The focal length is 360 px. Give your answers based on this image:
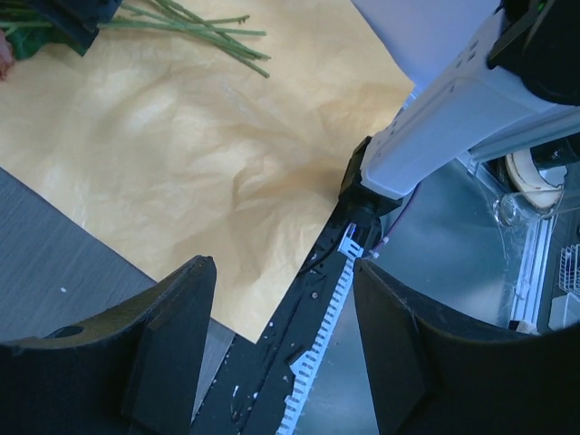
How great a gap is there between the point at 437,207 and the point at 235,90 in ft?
1.349

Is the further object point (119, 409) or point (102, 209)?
point (102, 209)

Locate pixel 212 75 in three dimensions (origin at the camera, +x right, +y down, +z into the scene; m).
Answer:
(-0.105, -0.193, 0.475)

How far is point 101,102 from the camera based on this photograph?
40.3cm

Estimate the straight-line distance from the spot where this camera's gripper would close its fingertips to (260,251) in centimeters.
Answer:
27.9

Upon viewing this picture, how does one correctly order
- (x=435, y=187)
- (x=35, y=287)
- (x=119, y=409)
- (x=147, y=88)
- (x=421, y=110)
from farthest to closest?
(x=435, y=187), (x=147, y=88), (x=35, y=287), (x=421, y=110), (x=119, y=409)

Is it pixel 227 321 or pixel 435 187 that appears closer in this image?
pixel 227 321

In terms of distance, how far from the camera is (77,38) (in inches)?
12.83

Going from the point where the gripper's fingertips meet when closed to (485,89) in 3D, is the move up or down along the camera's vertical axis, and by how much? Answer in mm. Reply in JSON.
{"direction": "up", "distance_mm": 99}

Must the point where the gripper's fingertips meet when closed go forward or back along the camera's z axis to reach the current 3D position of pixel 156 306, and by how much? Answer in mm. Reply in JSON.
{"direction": "back", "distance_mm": 60}

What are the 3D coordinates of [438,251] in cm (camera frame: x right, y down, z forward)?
(26.2, 5.7, 63.1)

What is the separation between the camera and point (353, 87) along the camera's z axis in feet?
1.949

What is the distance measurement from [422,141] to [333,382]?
0.353m

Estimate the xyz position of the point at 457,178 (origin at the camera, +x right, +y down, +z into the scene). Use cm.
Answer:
(32.5, -8.1, 69.2)

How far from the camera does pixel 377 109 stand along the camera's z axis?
58.4 cm

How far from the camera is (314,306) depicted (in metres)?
0.492

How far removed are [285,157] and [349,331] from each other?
26.7 cm

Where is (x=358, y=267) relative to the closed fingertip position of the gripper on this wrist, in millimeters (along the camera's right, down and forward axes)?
(30, 1, -7)

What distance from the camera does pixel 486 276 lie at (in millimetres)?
682

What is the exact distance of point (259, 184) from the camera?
476mm

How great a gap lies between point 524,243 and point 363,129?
476mm

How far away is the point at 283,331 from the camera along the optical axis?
0.466 m

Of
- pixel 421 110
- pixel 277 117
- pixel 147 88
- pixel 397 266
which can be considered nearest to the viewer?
pixel 421 110

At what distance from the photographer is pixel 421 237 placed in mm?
618

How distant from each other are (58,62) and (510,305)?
0.838m

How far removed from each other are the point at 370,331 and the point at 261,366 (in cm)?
36.3

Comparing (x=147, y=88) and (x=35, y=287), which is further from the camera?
(x=147, y=88)
